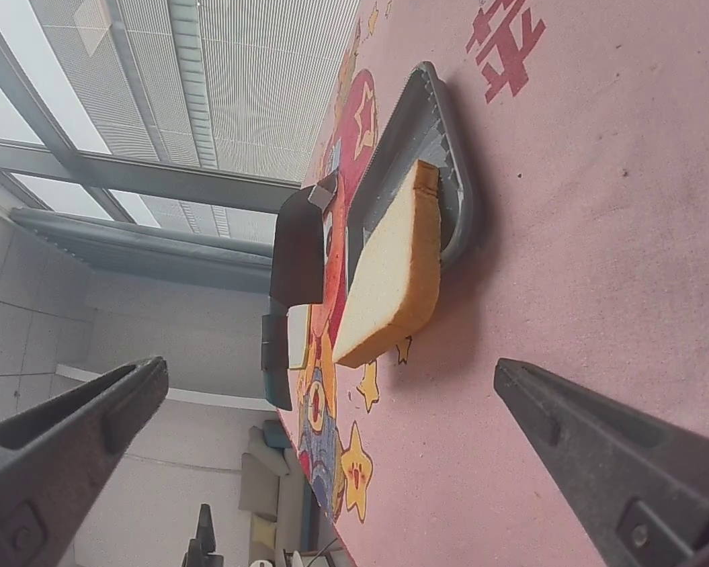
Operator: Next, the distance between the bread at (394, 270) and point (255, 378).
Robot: 408 centimetres
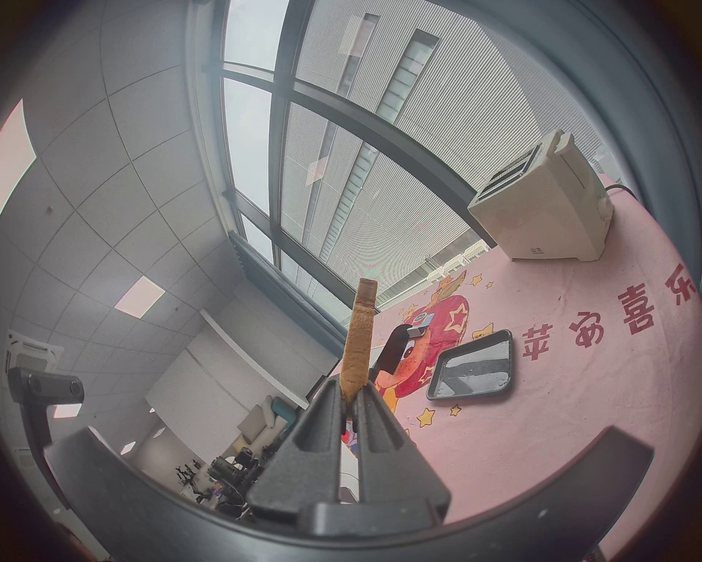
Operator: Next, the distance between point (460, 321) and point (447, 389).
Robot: 17 centimetres
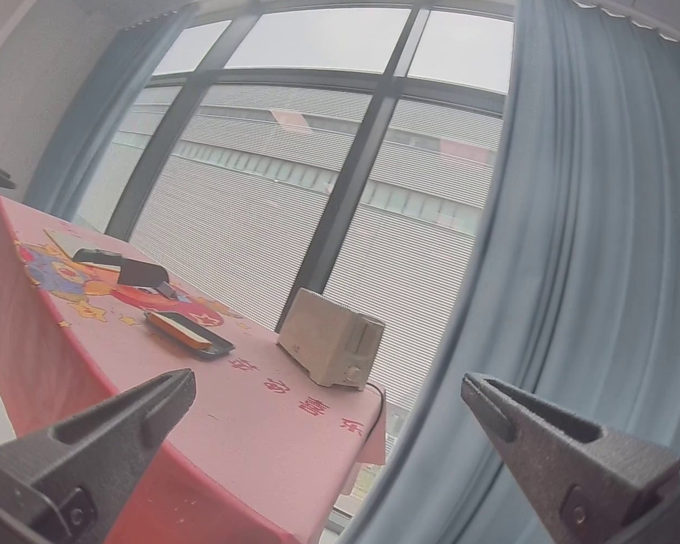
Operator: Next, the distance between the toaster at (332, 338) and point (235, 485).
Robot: 35 centimetres
